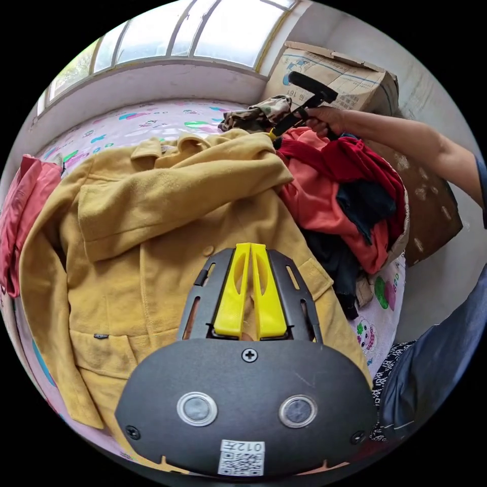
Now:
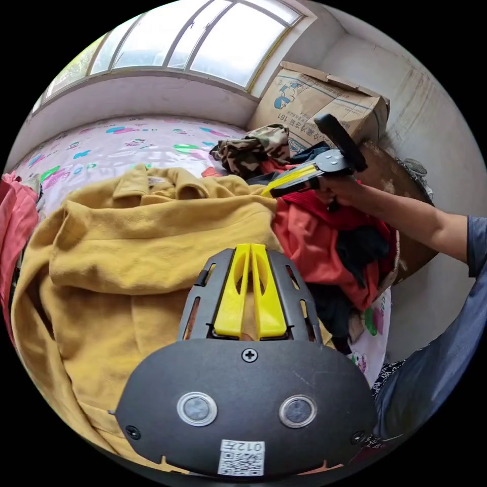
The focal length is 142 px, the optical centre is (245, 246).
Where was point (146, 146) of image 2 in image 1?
[159, 125]
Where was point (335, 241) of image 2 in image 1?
[336, 192]
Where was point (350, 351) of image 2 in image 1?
[357, 315]
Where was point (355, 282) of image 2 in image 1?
[360, 236]
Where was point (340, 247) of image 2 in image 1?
[341, 196]
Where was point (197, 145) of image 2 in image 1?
[207, 121]
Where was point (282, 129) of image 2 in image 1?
[284, 99]
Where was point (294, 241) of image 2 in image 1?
[293, 188]
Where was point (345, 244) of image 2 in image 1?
[346, 195]
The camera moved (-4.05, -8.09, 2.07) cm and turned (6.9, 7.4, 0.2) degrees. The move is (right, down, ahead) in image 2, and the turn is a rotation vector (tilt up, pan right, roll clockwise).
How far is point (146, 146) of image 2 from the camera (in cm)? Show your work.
Same point in image 1: (159, 125)
Lens distortion: too large to triangulate
Depth by eye ≈ 44.3 cm
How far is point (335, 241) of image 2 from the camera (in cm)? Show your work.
Same point in image 1: (336, 192)
Lens distortion: too large to triangulate
Depth by eye ≈ 30.7 cm
